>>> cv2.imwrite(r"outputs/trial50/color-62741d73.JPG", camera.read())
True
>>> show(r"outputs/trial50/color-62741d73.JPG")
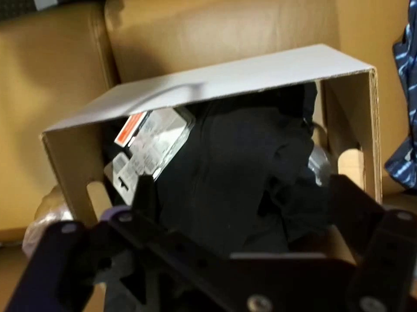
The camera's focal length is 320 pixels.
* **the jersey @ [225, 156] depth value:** 43cm
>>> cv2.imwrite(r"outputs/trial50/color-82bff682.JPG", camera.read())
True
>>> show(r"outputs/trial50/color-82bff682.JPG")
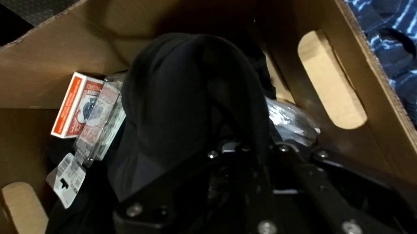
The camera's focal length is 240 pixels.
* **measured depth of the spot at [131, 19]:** 26cm
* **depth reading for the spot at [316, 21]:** 23cm
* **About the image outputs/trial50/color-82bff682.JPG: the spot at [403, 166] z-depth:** 20cm
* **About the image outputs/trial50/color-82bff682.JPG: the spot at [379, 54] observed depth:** 44cm
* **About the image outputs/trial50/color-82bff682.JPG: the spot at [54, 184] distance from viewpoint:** 32cm
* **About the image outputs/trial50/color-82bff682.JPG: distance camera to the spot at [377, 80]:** 18cm
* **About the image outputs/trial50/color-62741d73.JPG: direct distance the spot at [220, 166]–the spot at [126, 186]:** 17cm
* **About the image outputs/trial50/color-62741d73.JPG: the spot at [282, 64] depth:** 45cm
